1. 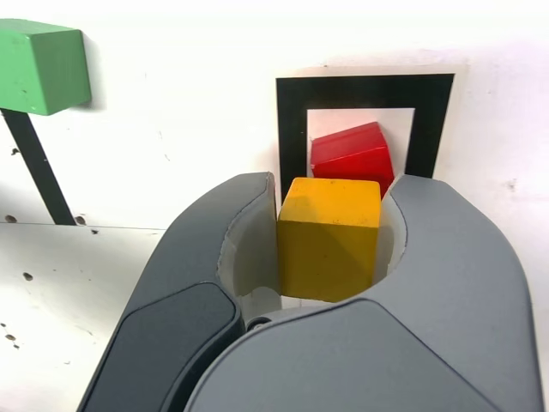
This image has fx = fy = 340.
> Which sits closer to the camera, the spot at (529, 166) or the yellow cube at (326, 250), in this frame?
the yellow cube at (326, 250)
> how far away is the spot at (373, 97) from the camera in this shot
19.2 centimeters
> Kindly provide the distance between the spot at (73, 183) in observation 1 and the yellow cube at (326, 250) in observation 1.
21.2 centimeters
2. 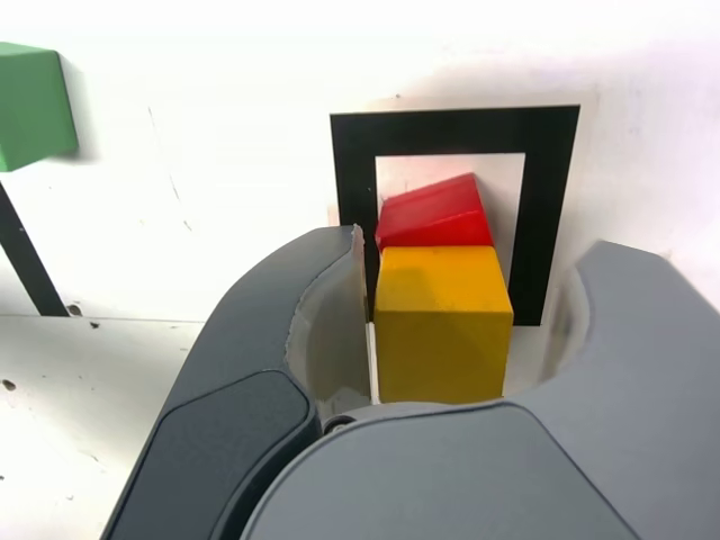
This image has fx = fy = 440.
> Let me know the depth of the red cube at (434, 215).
16.3 centimeters
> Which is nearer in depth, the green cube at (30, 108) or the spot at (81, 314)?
the green cube at (30, 108)
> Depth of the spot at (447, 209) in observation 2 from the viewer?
16.3 centimeters
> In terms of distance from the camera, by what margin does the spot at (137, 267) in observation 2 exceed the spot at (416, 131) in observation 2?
5.4 centimeters
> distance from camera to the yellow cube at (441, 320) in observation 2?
12.7 centimeters
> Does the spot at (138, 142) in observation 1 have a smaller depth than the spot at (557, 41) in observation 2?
no
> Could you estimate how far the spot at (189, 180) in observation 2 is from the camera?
20.4 centimeters
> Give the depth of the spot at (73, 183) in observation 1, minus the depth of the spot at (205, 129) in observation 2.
6.0 centimeters
